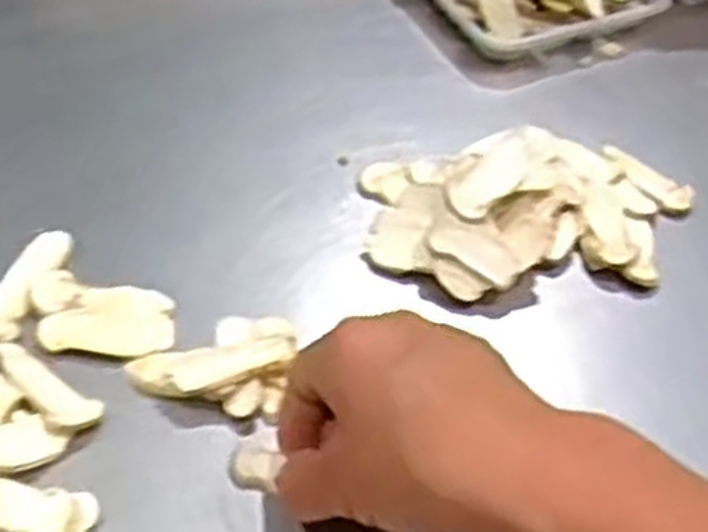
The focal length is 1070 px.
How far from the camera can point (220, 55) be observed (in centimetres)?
58.4

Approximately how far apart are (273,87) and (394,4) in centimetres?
10.4

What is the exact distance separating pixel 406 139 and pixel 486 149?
56 millimetres

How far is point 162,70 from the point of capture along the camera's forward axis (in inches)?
22.57

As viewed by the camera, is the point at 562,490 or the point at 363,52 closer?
the point at 562,490

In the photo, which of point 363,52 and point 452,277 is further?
point 363,52

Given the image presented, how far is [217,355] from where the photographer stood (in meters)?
0.436

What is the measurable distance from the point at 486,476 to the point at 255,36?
34.7 cm

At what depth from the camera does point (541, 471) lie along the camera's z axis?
0.323 m

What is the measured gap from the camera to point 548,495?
0.317 m

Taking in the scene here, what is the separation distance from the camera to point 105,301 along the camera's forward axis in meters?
0.459

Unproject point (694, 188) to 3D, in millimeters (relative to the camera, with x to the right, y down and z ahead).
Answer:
(171, -39, 533)

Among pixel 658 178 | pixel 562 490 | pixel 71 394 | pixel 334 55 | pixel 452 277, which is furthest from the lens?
pixel 334 55

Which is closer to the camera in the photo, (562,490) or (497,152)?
(562,490)

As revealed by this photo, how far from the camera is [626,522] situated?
31.1 centimetres

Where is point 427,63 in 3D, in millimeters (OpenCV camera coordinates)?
(42, -115, 605)

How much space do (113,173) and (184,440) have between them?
0.170 meters

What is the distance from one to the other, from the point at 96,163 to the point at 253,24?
0.418 feet

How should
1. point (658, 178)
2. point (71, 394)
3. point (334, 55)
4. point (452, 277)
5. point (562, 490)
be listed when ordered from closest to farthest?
point (562, 490), point (71, 394), point (452, 277), point (658, 178), point (334, 55)

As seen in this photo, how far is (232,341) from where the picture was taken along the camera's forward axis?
0.441m

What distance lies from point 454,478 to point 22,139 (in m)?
0.327

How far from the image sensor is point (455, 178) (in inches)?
19.50

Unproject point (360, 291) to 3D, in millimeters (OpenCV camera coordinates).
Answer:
(3, 11, 481)
